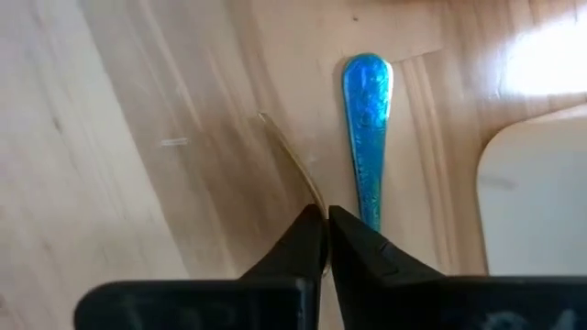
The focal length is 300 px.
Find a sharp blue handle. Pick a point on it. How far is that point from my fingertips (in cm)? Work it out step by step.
Where the fingertips would meet: at (328, 214), depth ≈ 10.9 cm
Sharp blue handle: at (368, 74), depth ≈ 11.3 cm
Ahead = object depth - fingertip depth = 11.3 - 10.9 = 0.4 cm
Right of the fingertips ≈ 1.6 cm
Down from the fingertips ≈ -5.3 cm
Distance = √(ahead² + right² + down²) = √(0.4² + 1.6² + (-5.3)²) = 5.6 cm
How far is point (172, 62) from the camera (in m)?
0.102
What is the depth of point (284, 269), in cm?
6.1
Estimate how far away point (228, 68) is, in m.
0.106
